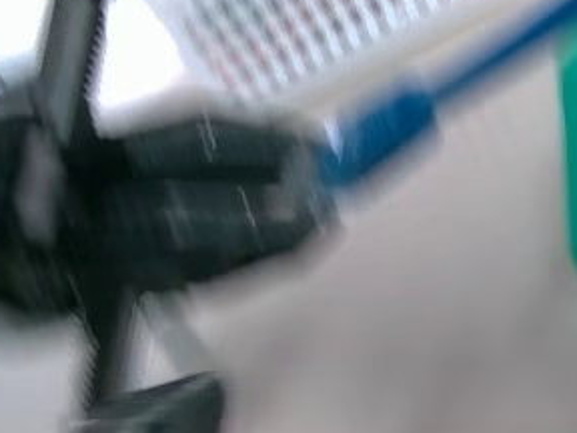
Q1. If I'm looking through this camera, how far away is the surface at (41,199)? Measure in millimeters.
A1. 189 millimeters.

Q2. How much distance lies between the surface at (95,423) and the surface at (41,199), point to point? Measure in millimeters.
A2. 119 millimeters.

Q3. Is the surface at (177,189) nearer the camera than the surface at (95,423), or is it the reverse?
A3. The surface at (95,423).

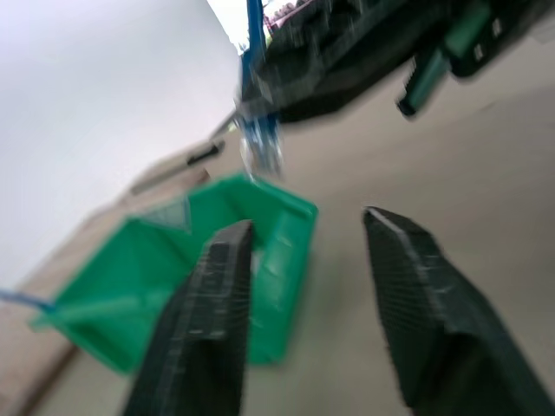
Q4. If I'm looking through this camera, how far away is the surface at (277,65)? Measure in millimeters.
A4. 102 millimeters.

Q5. How much distance lies between the surface at (212,149) and the surface at (319,74), point to point? Measure in millimeters.
A5. 573 millimeters.

Q6. Is the surface at (212,149) nearer the camera than the surface at (388,12), or is it the reverse?
A6. The surface at (388,12).

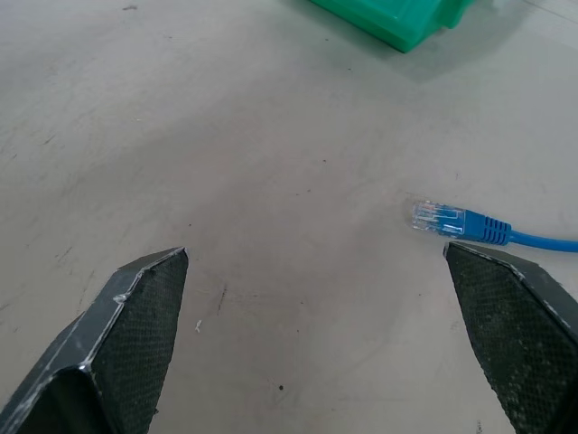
Q7. If I'm looking through this camera, how far away is the surface at (302,74)? Measure in millimeters.
A7. 193 millimeters.

Q8. How much distance lies between the surface at (192,53) and the surface at (290,91), point to point? Measure in millimeters.
A8. 62 millimeters.

Q9. Is the surface at (495,188) nearer the camera than the surface at (290,91), or is it the reverse?
A9. The surface at (495,188).

